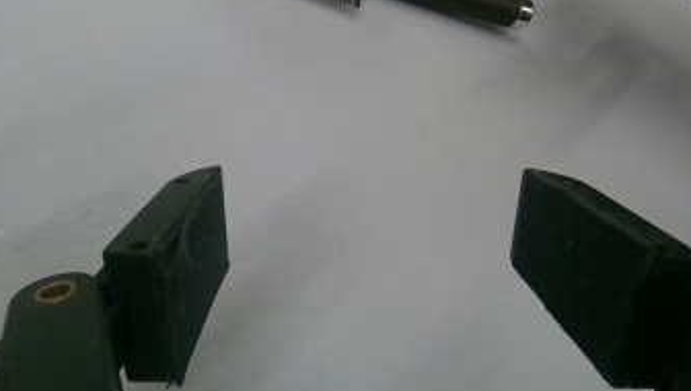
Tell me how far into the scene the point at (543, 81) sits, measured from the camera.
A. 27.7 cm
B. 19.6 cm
A.
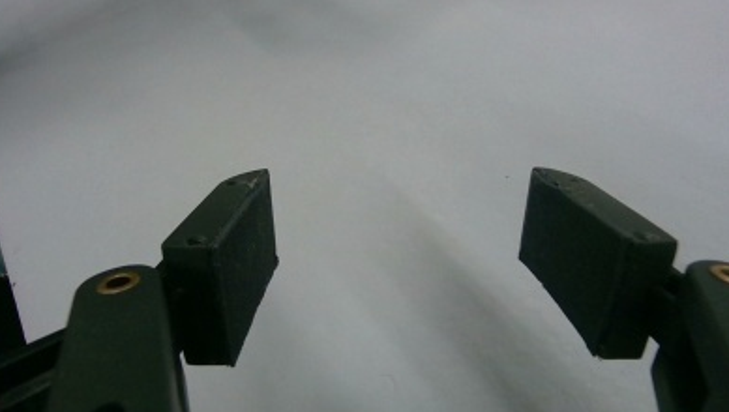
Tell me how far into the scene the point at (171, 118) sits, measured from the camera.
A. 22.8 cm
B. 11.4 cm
A.
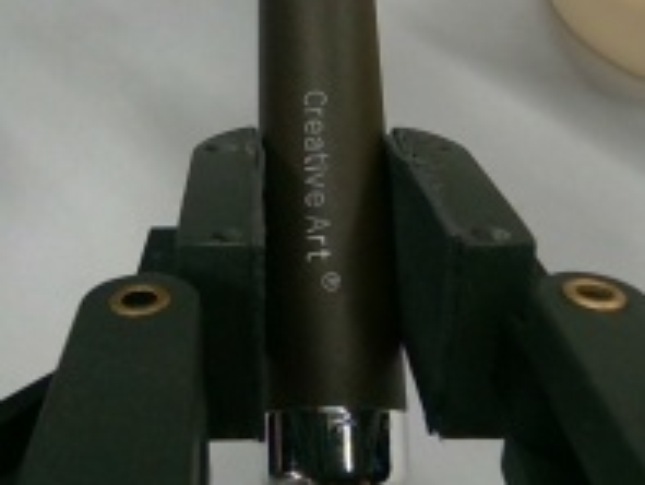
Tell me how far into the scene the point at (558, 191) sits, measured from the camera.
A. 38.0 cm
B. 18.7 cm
B.
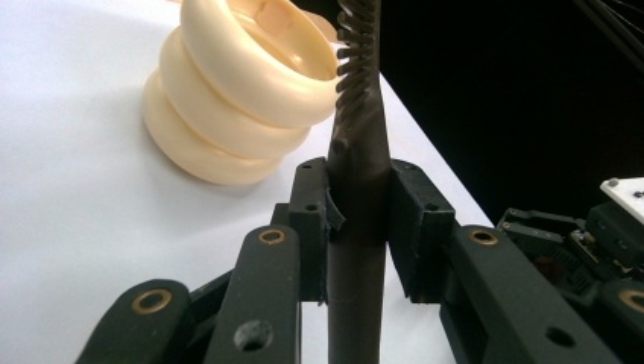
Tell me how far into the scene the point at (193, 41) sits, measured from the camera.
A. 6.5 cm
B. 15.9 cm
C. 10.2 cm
B.
